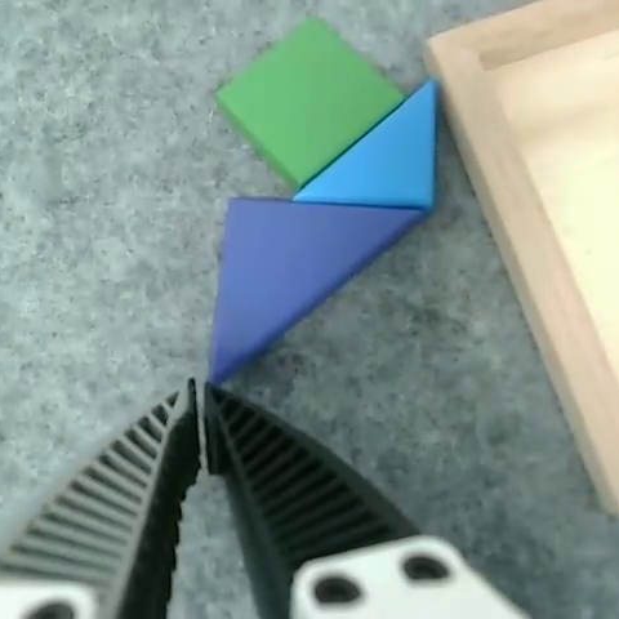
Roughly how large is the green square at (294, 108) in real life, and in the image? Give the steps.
Physical size ~ 3.5 cm
Edge pixels: (254, 143), (358, 54)
Size in pixels = sqrt((358 - 254)**2 + (143 - 54)**2) = 137 px
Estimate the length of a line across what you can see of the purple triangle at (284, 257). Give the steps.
Physical size ~ 3.3 cm
Edge pixels: (236, 199), (321, 301)
Size in pixels = sqrt((321 - 236)**2 + (301 - 199)**2) = 133 px
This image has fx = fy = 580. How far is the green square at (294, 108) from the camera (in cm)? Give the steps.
Distance from the camera = focal length * physical size / size in pixels = 580 * 3.5 / 137 = 14.8 cm
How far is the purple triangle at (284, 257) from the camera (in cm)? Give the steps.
Distance from the camera = focal length * physical size / size in pixels = 580 * 3.3 / 133 = 14.4 cm
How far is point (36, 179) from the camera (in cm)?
16.4
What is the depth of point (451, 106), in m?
0.143
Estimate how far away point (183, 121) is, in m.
0.162
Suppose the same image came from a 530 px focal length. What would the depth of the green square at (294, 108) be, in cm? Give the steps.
Distance from the camera = focal length * physical size / size in pixels = 530 * 3.5 / 137 = 13.5 cm
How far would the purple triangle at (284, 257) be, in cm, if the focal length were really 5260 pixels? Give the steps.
Distance from the camera = focal length * physical size / size in pixels = 5260 * 3.3 / 133 = 130.5 cm
